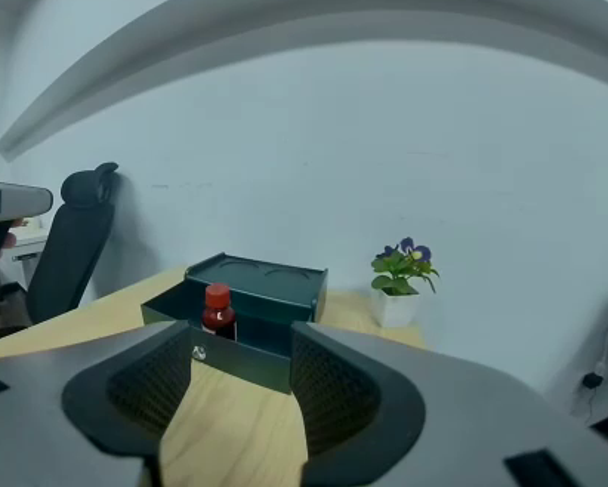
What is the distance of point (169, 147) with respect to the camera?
0.556 metres

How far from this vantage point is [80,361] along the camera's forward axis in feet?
0.155

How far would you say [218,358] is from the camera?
0.860 ft

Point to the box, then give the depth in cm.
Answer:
(264, 279), 41.2 cm

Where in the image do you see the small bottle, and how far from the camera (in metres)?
(219, 311), 0.266 metres

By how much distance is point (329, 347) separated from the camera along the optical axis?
3.60 inches

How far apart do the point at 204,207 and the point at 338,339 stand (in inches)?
22.75

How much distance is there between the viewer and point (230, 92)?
1.624 feet

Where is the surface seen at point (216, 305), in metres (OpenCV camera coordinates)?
(-0.105, 0.080, 0.262)

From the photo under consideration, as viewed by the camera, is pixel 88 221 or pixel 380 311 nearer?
pixel 380 311

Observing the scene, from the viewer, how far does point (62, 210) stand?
0.565 metres

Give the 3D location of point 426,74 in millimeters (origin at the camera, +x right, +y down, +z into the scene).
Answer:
(311, -370, 428)

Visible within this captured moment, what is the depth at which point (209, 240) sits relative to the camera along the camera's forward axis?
1.955 feet

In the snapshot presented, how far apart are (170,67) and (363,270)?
2.734 ft

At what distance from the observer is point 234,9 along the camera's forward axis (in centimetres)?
39.7

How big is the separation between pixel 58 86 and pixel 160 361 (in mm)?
1293

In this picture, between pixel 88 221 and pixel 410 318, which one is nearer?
pixel 410 318

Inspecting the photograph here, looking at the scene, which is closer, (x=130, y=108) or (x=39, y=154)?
(x=130, y=108)

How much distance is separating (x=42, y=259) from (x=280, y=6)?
1234mm
